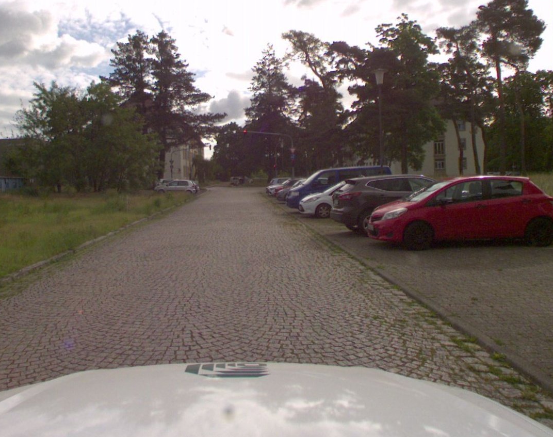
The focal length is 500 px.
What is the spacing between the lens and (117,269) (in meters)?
8.67

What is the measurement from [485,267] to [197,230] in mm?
8331

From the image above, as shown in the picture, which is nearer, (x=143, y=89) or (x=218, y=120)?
(x=143, y=89)

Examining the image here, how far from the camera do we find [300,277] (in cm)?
784

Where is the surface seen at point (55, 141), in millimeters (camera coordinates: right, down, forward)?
(-18555, -6299, 39531)

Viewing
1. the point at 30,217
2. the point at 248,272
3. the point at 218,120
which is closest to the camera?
the point at 248,272

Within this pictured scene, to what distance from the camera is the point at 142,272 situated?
842 centimetres

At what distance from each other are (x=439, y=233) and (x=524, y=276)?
2.95 metres

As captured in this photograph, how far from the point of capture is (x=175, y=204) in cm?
2981

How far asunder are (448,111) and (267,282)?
76757 mm

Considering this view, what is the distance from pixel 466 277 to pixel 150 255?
6.06 metres

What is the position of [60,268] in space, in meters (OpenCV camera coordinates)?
(-4.08, 0.93, 9.08)

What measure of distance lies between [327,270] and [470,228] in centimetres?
400

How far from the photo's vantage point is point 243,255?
10.0 meters

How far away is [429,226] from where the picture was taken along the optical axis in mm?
10822

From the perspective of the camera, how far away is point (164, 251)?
1079cm

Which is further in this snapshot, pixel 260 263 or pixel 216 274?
pixel 260 263

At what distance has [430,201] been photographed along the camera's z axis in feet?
36.0

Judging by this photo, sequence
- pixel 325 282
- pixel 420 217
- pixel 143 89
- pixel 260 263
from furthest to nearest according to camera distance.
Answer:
pixel 143 89
pixel 420 217
pixel 260 263
pixel 325 282

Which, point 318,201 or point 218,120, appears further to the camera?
point 218,120

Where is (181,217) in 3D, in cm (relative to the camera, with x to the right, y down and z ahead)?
(-406, -3, 2064)

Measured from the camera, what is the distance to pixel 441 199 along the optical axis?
10959 millimetres

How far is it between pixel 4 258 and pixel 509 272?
28.7ft
